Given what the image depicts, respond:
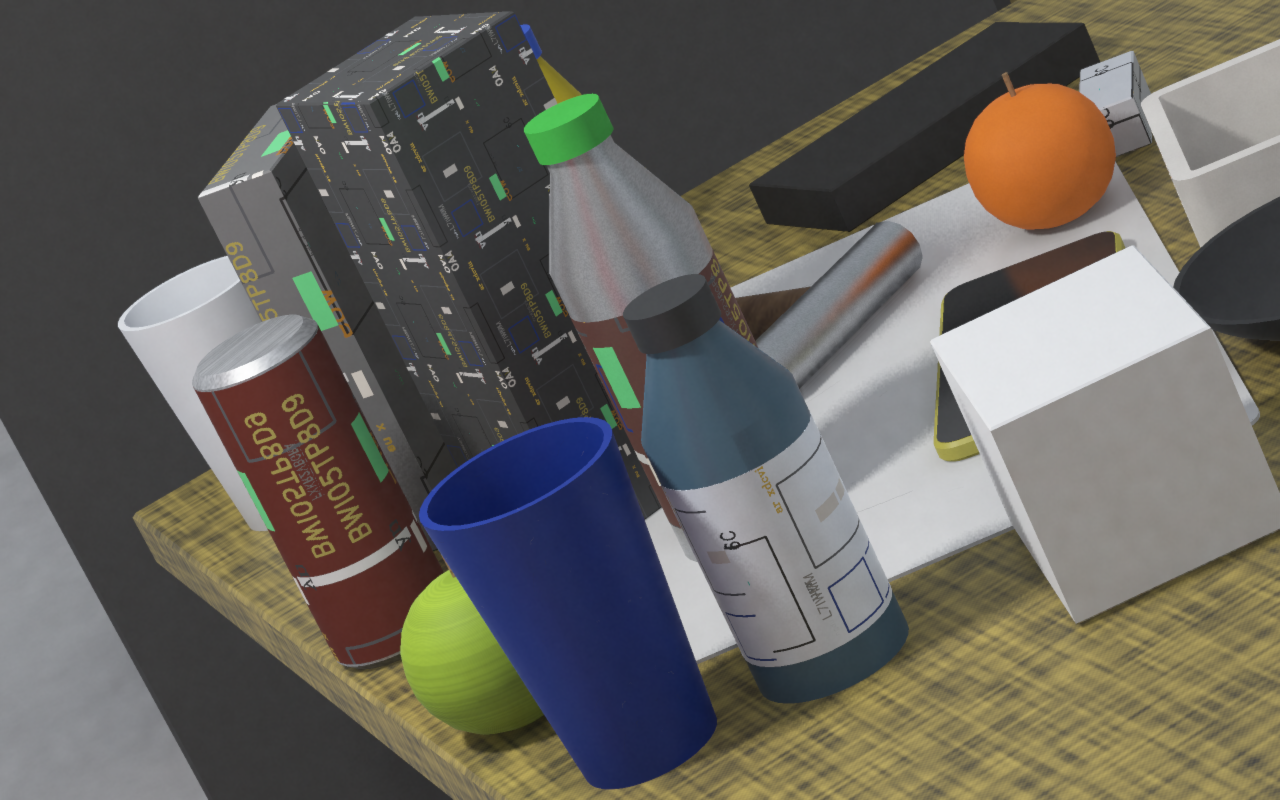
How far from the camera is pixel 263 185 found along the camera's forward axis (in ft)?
4.866

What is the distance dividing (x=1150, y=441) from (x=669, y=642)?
0.574ft

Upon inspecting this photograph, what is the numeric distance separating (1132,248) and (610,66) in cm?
74.5

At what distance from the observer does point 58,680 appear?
12.043 ft

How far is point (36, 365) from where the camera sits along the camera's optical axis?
6.259ft

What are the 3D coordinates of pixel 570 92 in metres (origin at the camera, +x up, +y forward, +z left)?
(0.141, 1.716, 0.032)

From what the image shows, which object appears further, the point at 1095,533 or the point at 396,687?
the point at 396,687

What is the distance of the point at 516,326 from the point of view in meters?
1.431

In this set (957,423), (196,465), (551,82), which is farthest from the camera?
(196,465)

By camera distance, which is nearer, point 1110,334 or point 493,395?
point 1110,334

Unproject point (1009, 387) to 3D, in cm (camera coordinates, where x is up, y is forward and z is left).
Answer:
(0.4, 122.4, -12.1)

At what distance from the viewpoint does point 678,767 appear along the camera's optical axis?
1262mm

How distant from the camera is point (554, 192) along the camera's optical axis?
1.367 metres

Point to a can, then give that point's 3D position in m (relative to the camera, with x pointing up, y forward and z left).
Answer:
[319,484], at (-0.032, 1.422, 0.121)

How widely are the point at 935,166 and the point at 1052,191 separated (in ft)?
0.542

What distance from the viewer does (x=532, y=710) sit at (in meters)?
1.326

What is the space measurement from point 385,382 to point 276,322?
0.292 ft

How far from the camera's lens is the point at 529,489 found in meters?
1.283
